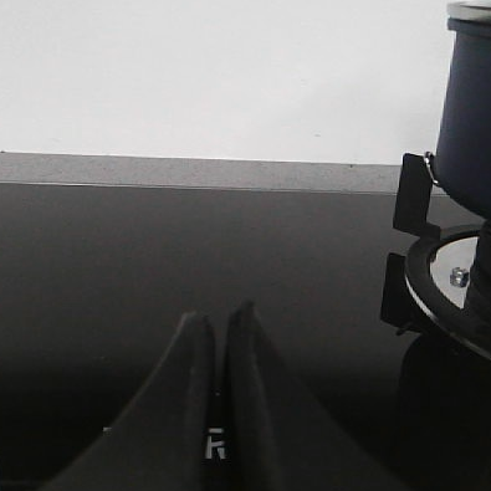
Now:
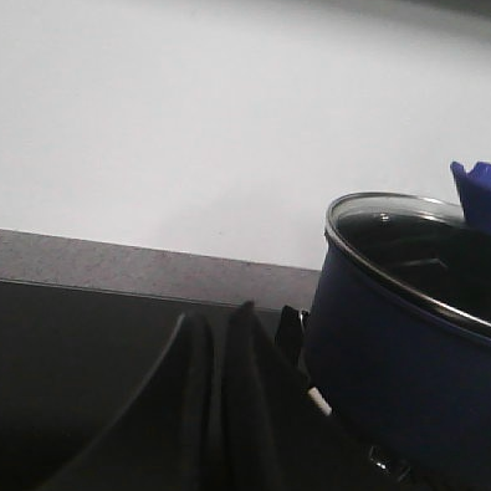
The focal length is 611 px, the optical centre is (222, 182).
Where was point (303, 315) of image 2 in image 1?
[429, 158]
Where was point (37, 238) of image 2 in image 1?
[129, 159]
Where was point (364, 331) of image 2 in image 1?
out of view
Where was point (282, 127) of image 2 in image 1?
[371, 5]
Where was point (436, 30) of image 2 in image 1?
out of view
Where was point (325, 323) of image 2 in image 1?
[462, 124]
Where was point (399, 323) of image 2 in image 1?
out of view
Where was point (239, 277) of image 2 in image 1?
[343, 176]
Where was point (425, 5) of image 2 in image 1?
out of view
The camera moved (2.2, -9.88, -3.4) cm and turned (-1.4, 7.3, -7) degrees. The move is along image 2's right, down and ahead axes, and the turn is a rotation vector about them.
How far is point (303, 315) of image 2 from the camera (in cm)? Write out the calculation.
Same point in image 1: (429, 158)
Lens distortion: small
Without the rotation = (429, 158) rotated by (1.4, -7.3, 7) degrees = (348, 164)
Shift in y = 164 - 315 = -151 px
Pixels from centre = 164 - 182 = -18 px
Depth = (focal length * move down - pixels from centre * move ahead) / shift = (611 * (-9.88) - (-18) * (-3.4)) / (-151) = (-6036.68 - 61.2) / (-151) = -6097.88 / (-151) = 40.4 cm
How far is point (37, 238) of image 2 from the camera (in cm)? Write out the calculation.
Same point in image 1: (129, 159)
Lens distortion: small
Without the rotation = (129, 159) rotated by (1.4, -7.3, 7) degrees = (52, 127)
Shift in y = 127 - 238 = -111 px
Pixels from centre = 127 - 182 = -55 px
Depth = (focal length * move down - pixels from centre * move ahead) / shift = (611 * (-9.88) - (-55) * (-3.4)) / (-111) = (-6036.68 - 187) / (-111) = -6223.68 / (-111) = 56.1 cm
